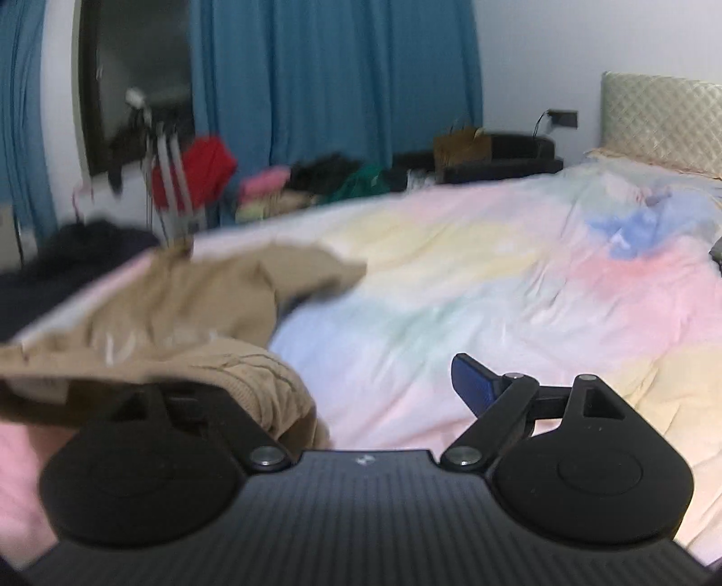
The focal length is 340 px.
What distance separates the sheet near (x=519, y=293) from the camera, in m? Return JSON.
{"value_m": 0.385}
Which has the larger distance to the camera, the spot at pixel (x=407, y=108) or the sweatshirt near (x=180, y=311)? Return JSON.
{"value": "spot at pixel (x=407, y=108)"}
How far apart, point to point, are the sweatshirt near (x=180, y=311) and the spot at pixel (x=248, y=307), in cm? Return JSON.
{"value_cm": 9.6}
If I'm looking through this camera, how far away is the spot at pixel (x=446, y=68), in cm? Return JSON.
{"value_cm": 168.2}
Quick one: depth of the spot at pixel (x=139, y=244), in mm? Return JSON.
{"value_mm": 596}
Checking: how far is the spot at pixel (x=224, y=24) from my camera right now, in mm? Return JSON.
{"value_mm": 1163}
